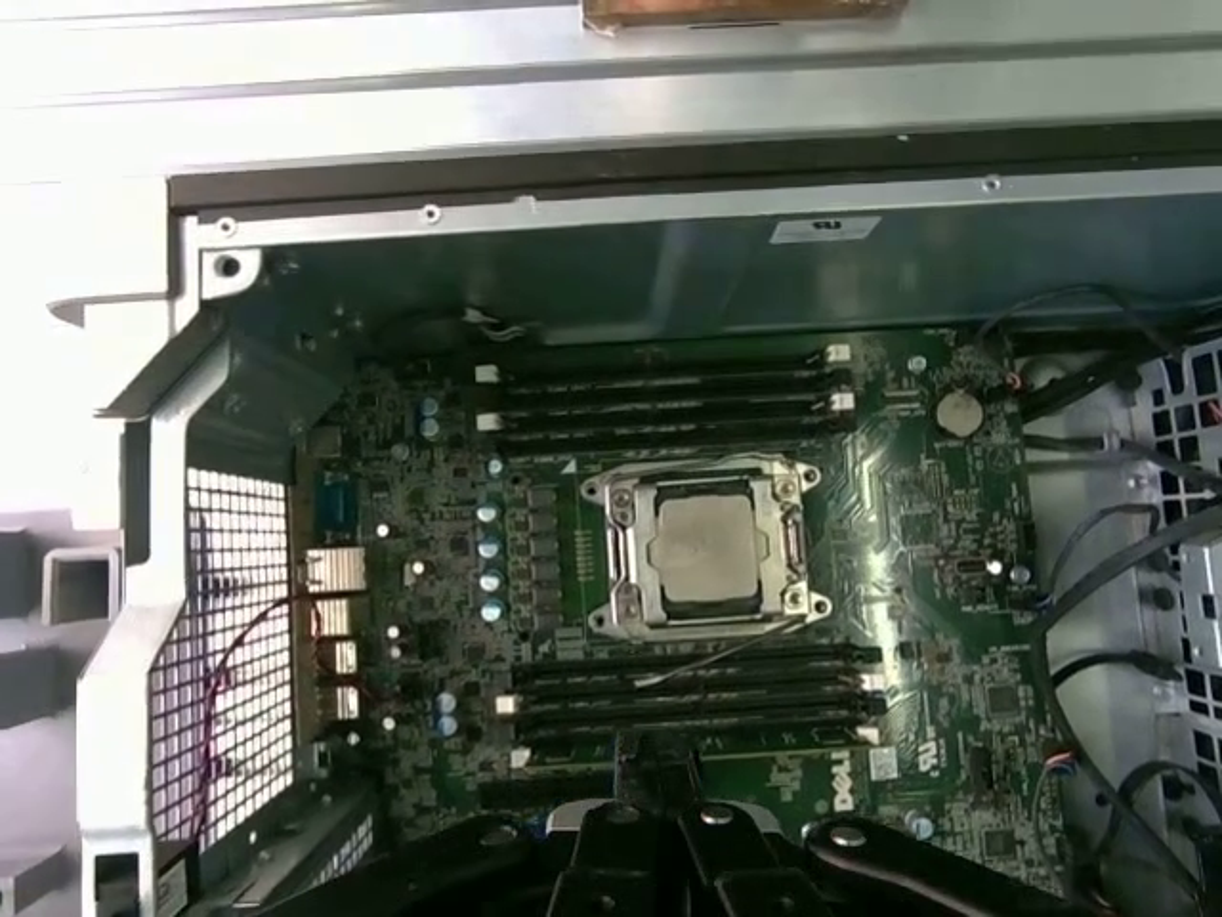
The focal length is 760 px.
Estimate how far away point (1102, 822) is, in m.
0.324
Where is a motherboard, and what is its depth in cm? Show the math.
Position in the image: (753, 549)
Edge pixels: (317, 629), (1031, 606)
Span in the image = sqrt((1031 - 317)**2 + (629 - 606)**2) = 714 px
Real span ~ 29.3 cm
Depth = focal length * real span / span in the image = 760 * 29.3 / 714 = 31.2 cm
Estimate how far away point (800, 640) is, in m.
0.320
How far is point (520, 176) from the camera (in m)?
0.182
